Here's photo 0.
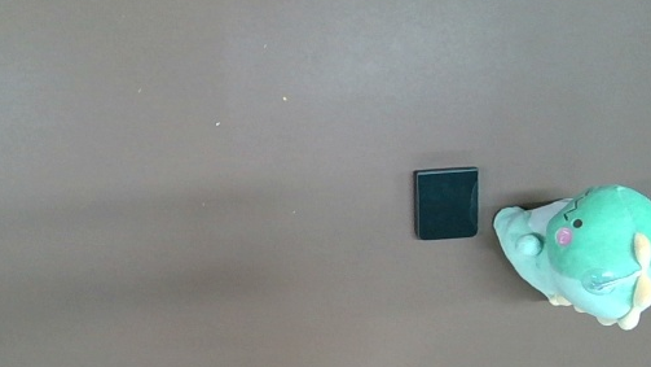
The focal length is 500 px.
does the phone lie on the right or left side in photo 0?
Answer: Right.
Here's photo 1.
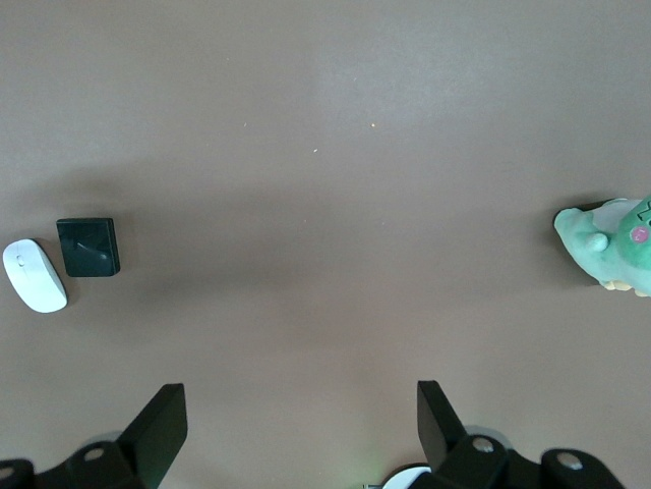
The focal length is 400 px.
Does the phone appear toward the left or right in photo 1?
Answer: Left.
